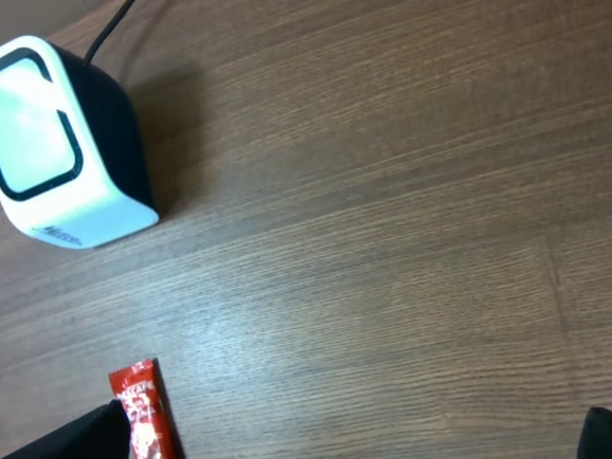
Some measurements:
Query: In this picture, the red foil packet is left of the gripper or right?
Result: I'm going with left.
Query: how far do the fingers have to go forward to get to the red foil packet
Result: Something like 19.6 cm.
